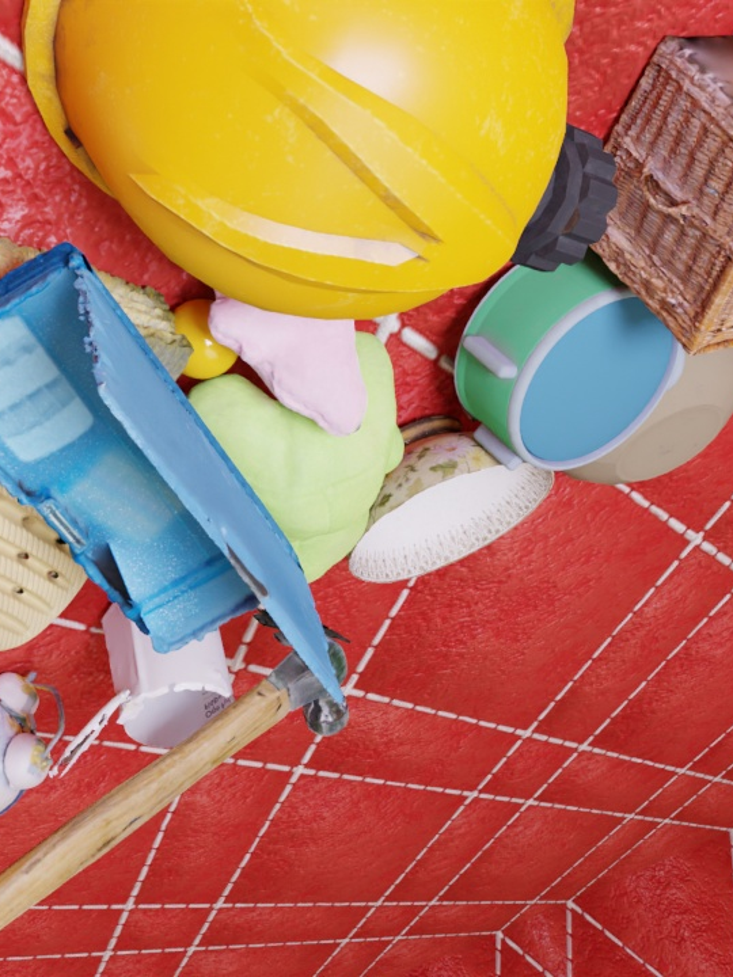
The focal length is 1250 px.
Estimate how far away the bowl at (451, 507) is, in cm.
80.7
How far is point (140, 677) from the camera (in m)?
0.764
